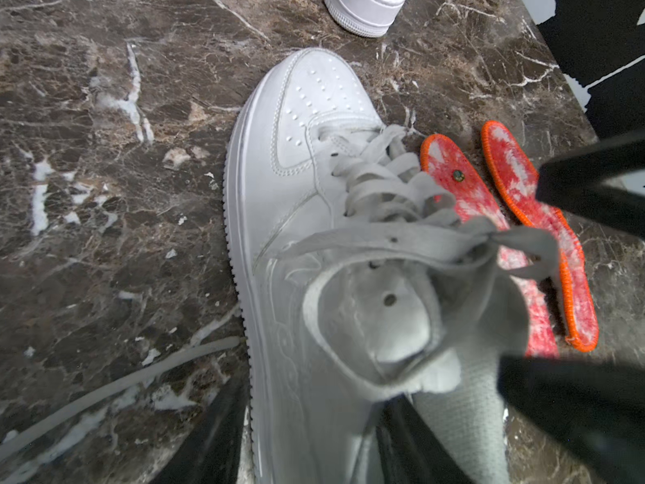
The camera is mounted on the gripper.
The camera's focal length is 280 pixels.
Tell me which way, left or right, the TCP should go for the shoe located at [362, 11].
right
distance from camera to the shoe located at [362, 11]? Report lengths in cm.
25.4 cm
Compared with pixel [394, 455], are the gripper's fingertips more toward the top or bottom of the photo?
top
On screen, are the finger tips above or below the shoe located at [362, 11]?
below
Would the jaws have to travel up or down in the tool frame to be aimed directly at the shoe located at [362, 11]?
up
